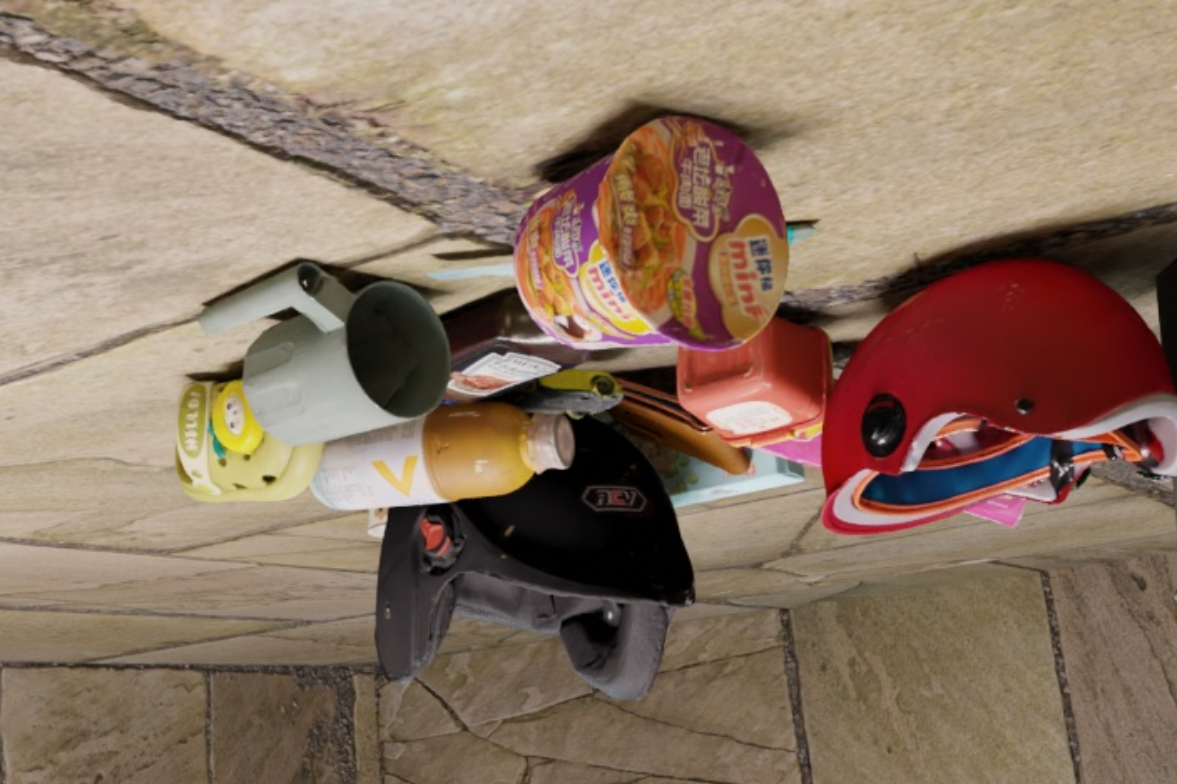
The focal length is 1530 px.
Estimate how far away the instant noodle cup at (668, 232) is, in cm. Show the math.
Opposite edges: (512, 244), (790, 242)
Actual span across the line of sight ≈ 13.4 cm
Span in pixels = sqrt((790 - 512)^2 + (244 - 242)^2) = 278 px
Depth = focal length * actual span / span in pixels = 1530 * 13.4 / 278 = 73.7 cm
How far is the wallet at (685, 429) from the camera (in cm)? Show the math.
Opposite edges: (618, 404), (751, 464)
Actual span across the line of sight ≈ 11.4 cm
Span in pixels = sqrt((751 - 618)^2 + (464 - 404)^2) = 146 px
Depth = focal length * actual span / span in pixels = 1530 * 11.4 / 146 = 119.5 cm
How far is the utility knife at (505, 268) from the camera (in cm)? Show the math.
Opposite edges: (435, 271), (814, 232)
Actual span across the line of sight ≈ 21.6 cm
Span in pixels = sqrt((814 - 435)^2 + (271 - 232)^2) = 381 px
Depth = focal length * actual span / span in pixels = 1530 * 21.6 / 381 = 86.7 cm
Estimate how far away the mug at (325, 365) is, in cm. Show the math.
Opposite edges: (204, 330), (446, 332)
Actual span across the line of sight ≈ 14.4 cm
Span in pixels = sqrt((446 - 204)^2 + (332 - 330)^2) = 242 px
Depth = focal length * actual span / span in pixels = 1530 * 14.4 / 242 = 91.0 cm
